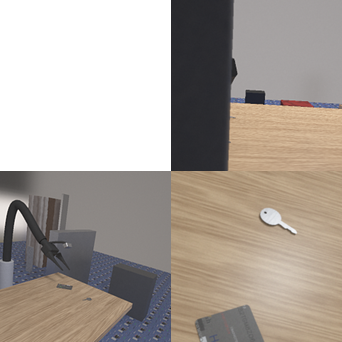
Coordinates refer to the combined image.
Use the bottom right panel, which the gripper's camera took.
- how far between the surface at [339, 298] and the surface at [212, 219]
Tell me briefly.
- roughly 16.6 cm
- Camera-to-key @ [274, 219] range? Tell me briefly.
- Roughly 29.8 cm from the viewpoint.
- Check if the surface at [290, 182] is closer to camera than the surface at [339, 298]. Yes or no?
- no
